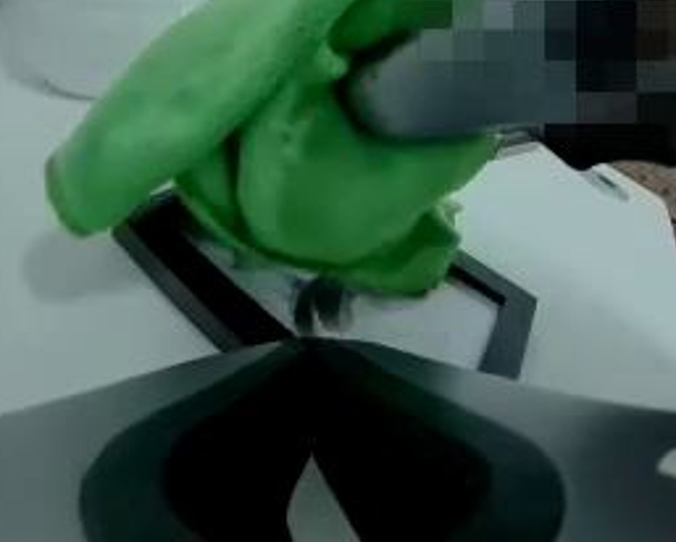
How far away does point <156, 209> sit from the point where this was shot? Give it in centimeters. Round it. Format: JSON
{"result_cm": 15}
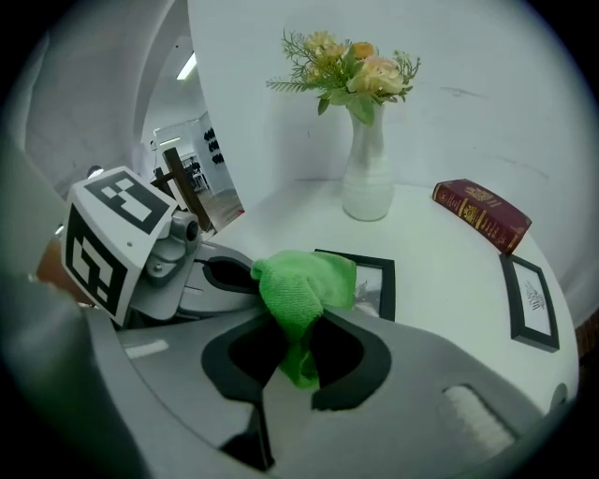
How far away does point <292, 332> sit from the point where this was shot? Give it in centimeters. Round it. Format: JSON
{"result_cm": 8}
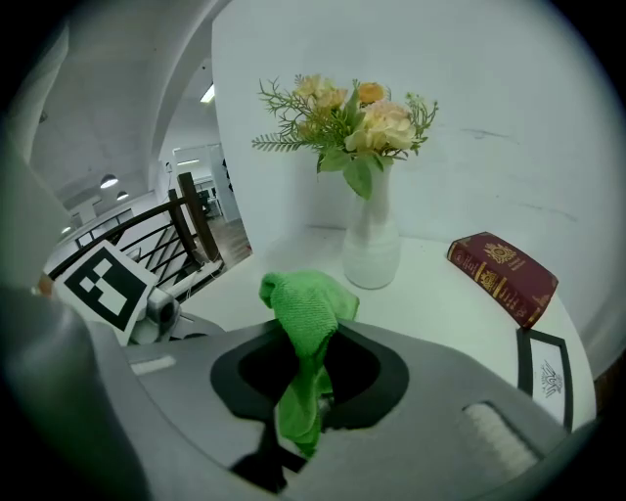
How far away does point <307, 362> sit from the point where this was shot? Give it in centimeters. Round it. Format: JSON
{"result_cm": 8}
